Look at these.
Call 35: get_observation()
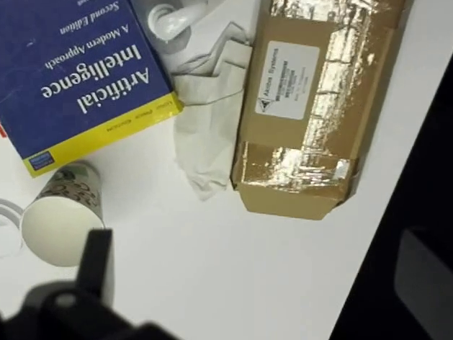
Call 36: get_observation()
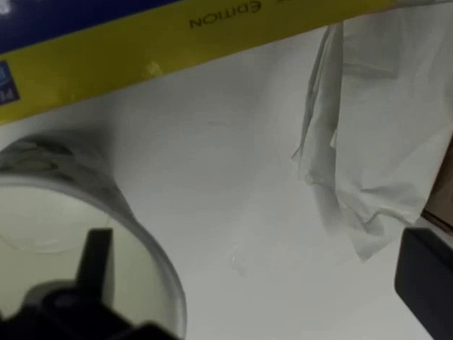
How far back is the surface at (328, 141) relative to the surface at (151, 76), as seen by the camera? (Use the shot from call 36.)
approximately 7.2cm

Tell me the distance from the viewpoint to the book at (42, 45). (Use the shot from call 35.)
approximately 51.2cm

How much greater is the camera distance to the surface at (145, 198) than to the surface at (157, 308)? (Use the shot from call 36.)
approximately 9.8cm

